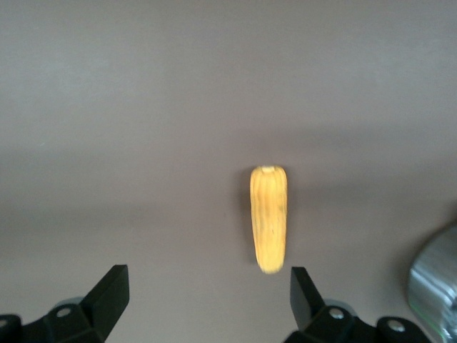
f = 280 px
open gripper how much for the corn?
48 millimetres.
